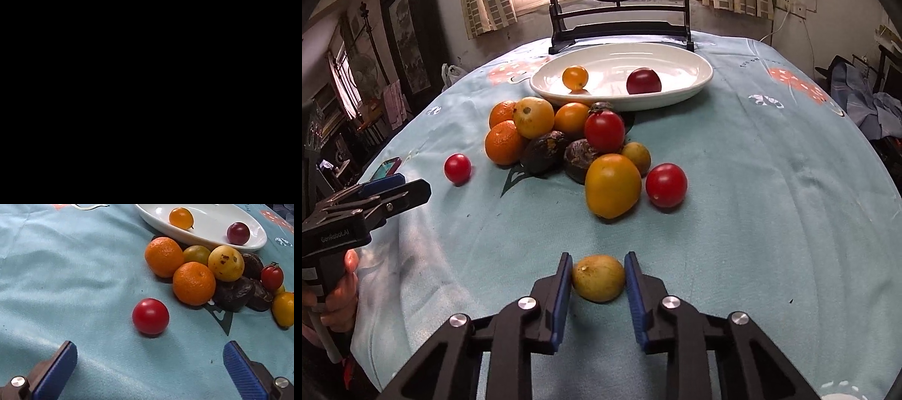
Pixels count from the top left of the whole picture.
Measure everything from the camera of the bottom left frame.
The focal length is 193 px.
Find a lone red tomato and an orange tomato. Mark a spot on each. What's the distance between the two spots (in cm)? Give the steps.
Lone red tomato: at (150, 315), depth ≈ 15.3 cm
Orange tomato: at (181, 217), depth ≈ 28.0 cm
Offset across the image ≈ 13.9 cm
Depth offset = 28.0 - 15.3 = 12.7 cm
Straight-line distance = sqrt(offset across the image^2 + depth offset^2) = sqrt(13.9^2 + 12.7^2) = 18.8 cm
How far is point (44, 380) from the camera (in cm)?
7.1
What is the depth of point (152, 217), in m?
0.249
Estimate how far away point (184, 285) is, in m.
0.179
